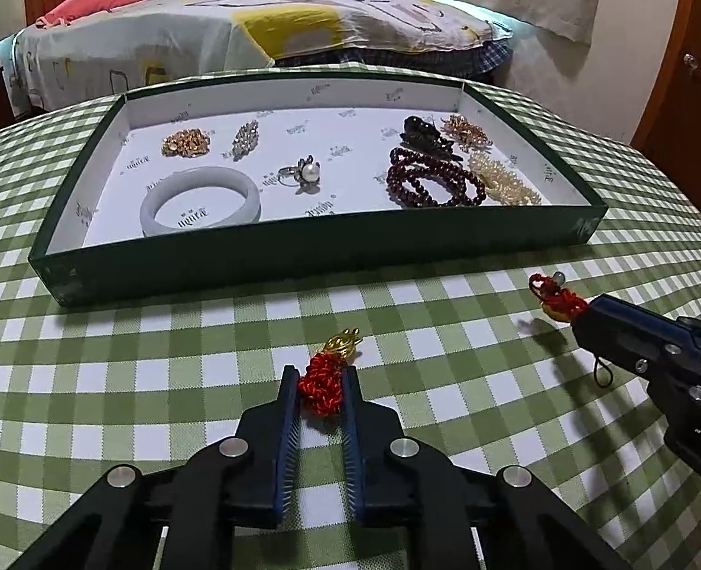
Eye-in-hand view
**Question:** Of the two, the spot at pixel column 330, row 505 and the spot at pixel column 75, row 340, which one is farther back? Tell me briefly.
**Answer:** The spot at pixel column 75, row 340 is deeper.

**Question:** how far is it the spot at pixel column 99, row 211 to the spot at pixel column 204, row 324
Tell me briefly.
**Answer:** 11.7 centimetres

**Question:** Would you say the spot at pixel column 237, row 227 is behind the spot at pixel column 561, row 115, depth-wise, from the camera's view? (yes/no)
**Answer:** no

**Question:** Which is closer to the camera if you compare the spot at pixel column 204, row 324 and the spot at pixel column 99, row 211? Tell me briefly.
**Answer:** It looks like the spot at pixel column 204, row 324 is nearer.

**Question:** Could you tell me how far apart the spot at pixel column 75, row 340 and the spot at pixel column 171, row 479 really are? Tell me briefly.
**Answer:** Around 10.4 centimetres.

**Question:** How far back from the lens is the spot at pixel column 171, row 479? Tell me briefly.
**Answer:** Roughly 6.7 centimetres.

